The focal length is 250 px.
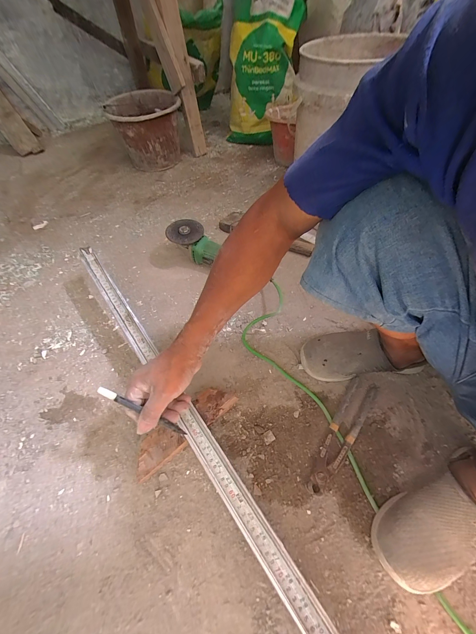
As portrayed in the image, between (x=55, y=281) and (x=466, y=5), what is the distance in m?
0.812

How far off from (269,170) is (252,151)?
0.606ft

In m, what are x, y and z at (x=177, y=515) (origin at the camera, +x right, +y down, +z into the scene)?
(-0.092, 0.300, 0.384)

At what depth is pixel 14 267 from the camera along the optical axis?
688 millimetres

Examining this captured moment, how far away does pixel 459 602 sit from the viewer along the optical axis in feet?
1.101

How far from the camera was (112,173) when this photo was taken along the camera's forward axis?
3.303ft

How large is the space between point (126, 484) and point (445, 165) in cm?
54.5

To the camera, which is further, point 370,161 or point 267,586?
point 267,586

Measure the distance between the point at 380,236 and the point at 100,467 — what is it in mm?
515

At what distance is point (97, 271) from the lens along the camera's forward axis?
1.857 feet

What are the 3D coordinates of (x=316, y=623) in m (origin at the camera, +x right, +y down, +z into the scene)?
(0.091, 0.351, 0.289)

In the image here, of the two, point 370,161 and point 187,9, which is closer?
point 370,161

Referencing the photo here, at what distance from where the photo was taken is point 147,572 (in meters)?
0.345

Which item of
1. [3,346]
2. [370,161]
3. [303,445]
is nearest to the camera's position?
[370,161]

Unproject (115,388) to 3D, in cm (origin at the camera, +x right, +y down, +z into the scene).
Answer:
(-24.1, 14.1, 50.1)

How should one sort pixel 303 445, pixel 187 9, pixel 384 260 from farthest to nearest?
pixel 187 9 → pixel 303 445 → pixel 384 260

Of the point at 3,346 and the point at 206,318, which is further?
the point at 3,346

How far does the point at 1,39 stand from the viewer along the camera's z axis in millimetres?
975

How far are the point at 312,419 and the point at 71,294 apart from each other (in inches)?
25.19

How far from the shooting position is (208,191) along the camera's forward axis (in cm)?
91.8

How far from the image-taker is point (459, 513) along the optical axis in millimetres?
337

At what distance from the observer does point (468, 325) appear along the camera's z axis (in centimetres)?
26.9

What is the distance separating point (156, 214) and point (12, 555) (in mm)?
835
